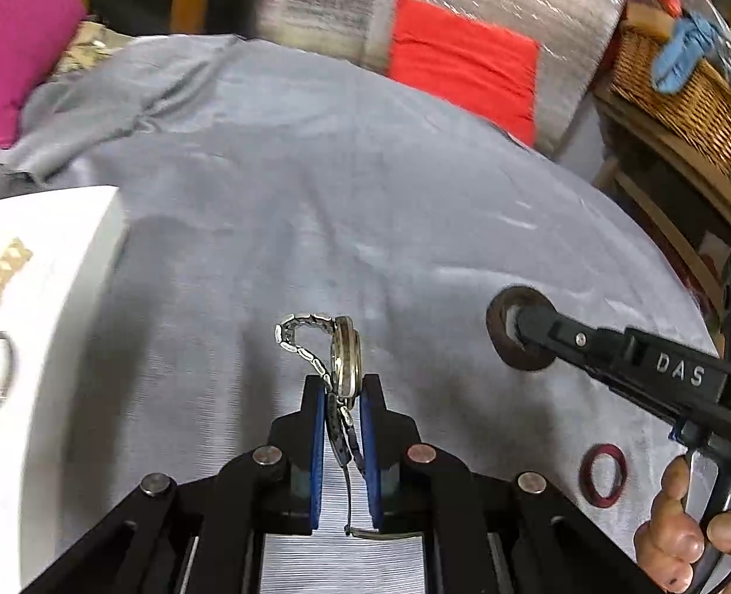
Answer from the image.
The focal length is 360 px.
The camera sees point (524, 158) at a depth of 63.3 cm.
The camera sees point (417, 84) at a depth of 70.7 cm.
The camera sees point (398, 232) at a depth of 34.7 cm.
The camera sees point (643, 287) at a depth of 43.5 cm.
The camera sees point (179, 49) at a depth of 42.2 cm.
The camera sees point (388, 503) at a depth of 6.9 cm.
